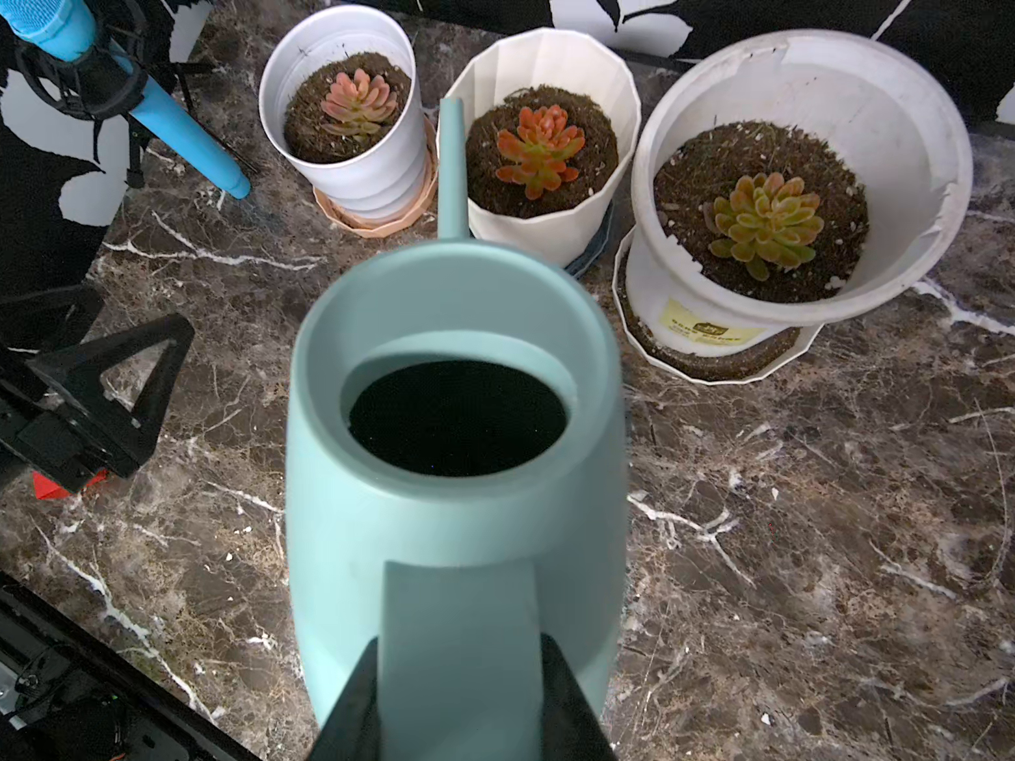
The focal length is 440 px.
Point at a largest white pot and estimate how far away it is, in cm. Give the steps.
Pixel: (835, 85)
Opposite edges: (746, 40), (829, 321)
Apparent span = √((829 − 746)² + (321 − 40)²) = 293 px
Real span ≈ 16.7 cm
Depth = focal length × real span ÷ apparent span = 440 × 16.7 ÷ 293 = 25.1 cm
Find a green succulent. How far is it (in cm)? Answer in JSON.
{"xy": [766, 220], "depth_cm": 27.7}
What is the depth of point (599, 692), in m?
0.107
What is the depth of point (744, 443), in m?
0.359
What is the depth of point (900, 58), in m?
0.245
